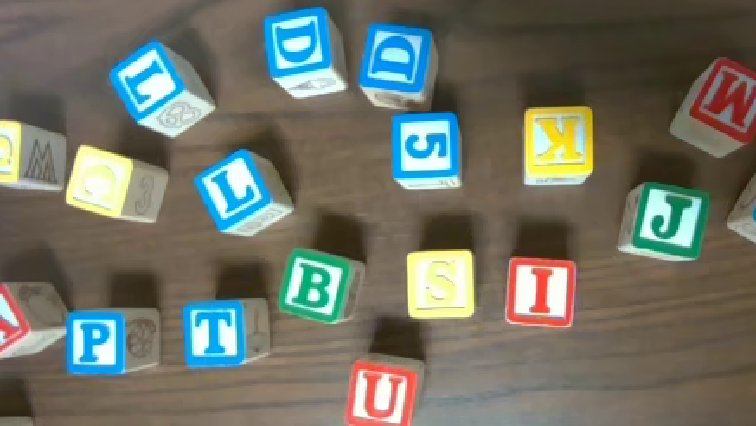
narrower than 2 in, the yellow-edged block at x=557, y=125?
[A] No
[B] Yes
B

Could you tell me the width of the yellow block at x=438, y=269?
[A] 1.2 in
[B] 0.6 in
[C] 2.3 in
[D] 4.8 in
A

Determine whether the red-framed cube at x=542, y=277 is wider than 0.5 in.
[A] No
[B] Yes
B

